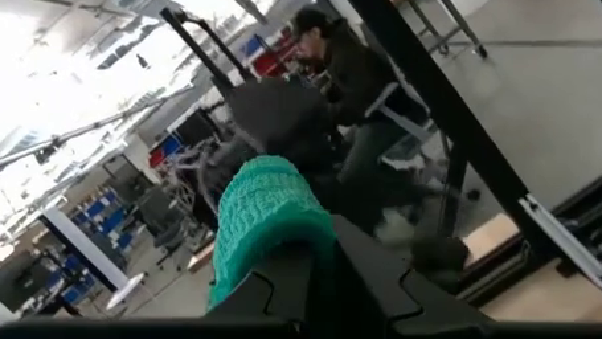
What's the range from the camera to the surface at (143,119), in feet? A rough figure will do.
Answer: 17
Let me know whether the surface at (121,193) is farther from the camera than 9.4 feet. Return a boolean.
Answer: true
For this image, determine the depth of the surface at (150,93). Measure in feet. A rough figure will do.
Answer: 17
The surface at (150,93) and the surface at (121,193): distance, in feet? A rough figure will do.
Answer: 4
